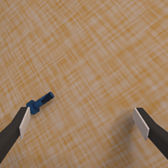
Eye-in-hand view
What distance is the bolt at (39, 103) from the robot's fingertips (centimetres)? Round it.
5 centimetres
